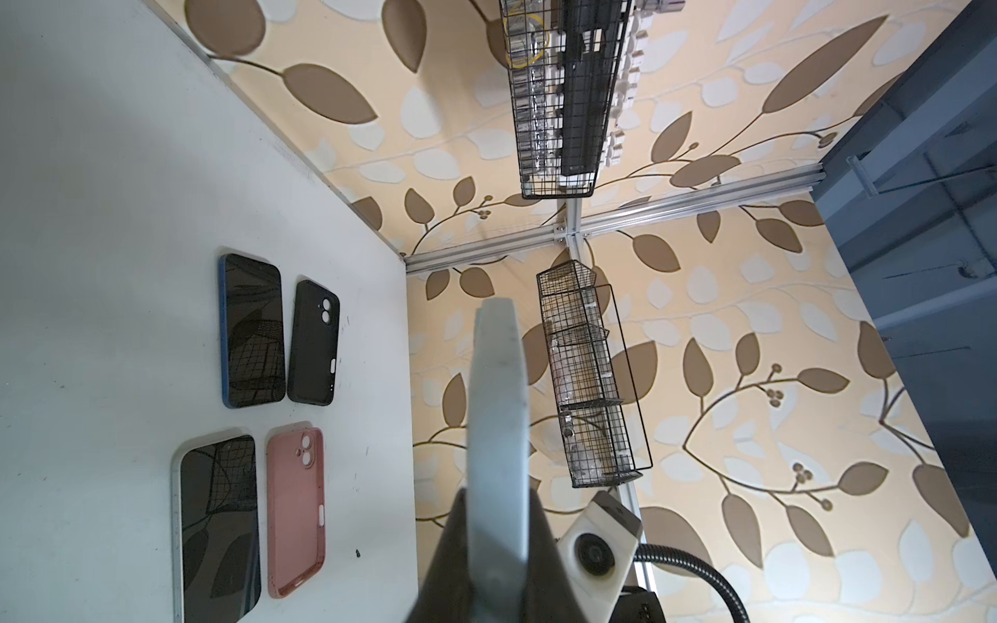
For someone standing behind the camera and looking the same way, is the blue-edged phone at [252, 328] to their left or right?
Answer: Left.
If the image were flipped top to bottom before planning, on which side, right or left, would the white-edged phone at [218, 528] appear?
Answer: Left.
